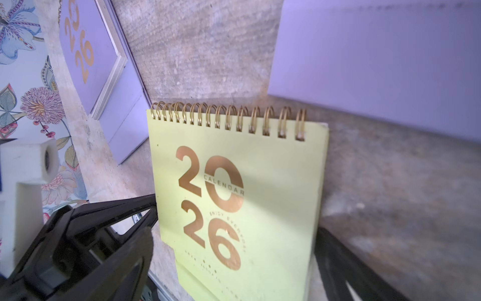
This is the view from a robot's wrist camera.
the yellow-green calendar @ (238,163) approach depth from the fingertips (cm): 2
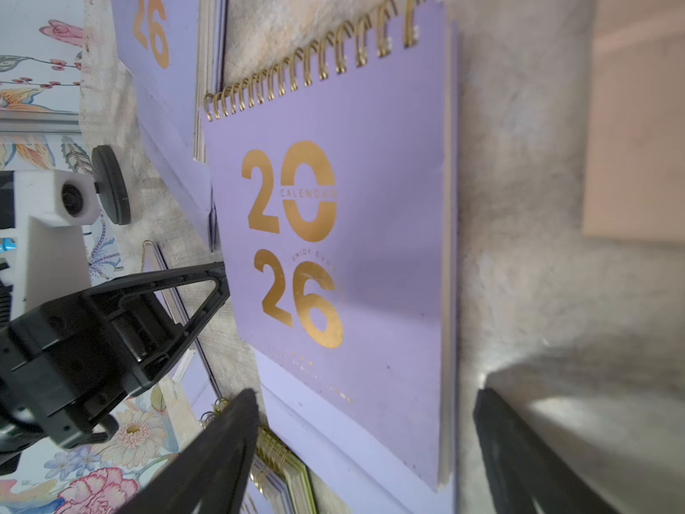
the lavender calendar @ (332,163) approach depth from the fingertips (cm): 4
